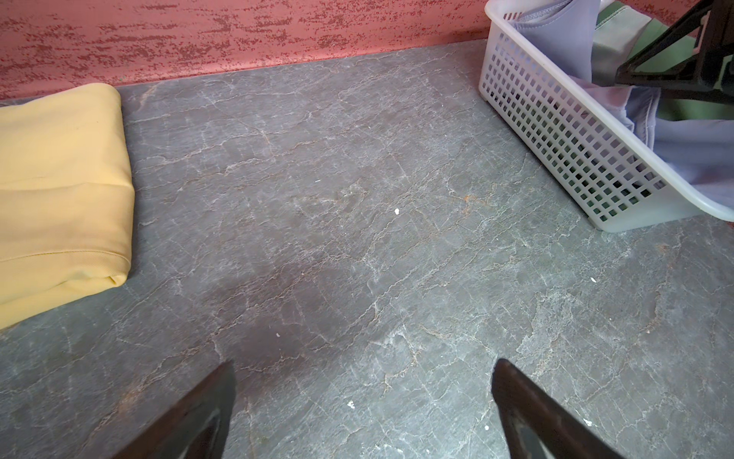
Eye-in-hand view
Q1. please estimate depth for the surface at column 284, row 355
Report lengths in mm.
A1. It's 216mm away.

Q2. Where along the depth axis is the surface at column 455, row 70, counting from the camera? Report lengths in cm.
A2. 45.1cm from the camera.

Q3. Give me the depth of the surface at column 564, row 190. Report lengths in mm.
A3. About 353mm.

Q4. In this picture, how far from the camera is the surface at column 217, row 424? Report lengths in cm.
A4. Its depth is about 8.4cm.

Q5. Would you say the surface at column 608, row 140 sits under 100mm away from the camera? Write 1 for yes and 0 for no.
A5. 0

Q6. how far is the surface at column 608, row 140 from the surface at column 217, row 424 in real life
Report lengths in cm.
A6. Straight line: 38.0cm.

